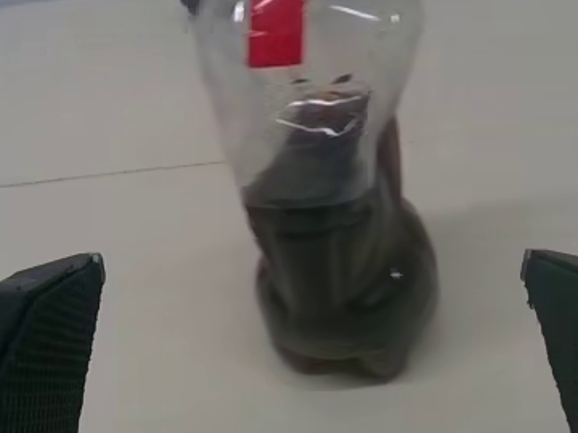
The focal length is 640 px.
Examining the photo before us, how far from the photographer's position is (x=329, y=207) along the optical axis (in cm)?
15.0

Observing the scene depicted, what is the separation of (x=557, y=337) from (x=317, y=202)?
0.067m

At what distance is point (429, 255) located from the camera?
0.646 ft

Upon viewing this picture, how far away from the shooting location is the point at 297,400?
200 mm

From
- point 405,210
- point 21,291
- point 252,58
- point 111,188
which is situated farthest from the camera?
point 111,188

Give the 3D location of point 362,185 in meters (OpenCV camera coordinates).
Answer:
(0.017, -0.008, 0.151)

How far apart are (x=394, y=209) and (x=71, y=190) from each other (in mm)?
217

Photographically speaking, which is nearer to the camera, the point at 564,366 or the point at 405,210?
the point at 564,366

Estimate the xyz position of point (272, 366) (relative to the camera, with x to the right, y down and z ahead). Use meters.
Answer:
(-0.006, 0.050, 0.211)

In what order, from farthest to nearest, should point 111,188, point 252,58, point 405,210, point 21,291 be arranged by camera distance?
point 111,188, point 405,210, point 252,58, point 21,291

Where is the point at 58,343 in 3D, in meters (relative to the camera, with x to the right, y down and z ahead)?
(-0.030, 0.017, 0.082)

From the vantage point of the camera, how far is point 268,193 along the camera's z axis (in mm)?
146

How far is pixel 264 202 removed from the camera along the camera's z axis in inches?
5.84

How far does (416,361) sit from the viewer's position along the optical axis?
0.207 meters

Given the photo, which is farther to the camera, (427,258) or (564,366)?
(427,258)

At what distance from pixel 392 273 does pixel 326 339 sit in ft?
0.085

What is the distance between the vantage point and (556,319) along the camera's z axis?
94mm

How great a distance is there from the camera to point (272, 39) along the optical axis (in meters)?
0.128

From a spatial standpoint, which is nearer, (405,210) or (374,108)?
(374,108)

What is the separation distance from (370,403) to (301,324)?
0.133 ft

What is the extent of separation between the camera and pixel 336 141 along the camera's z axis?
0.142m

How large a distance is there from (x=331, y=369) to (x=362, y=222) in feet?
0.231
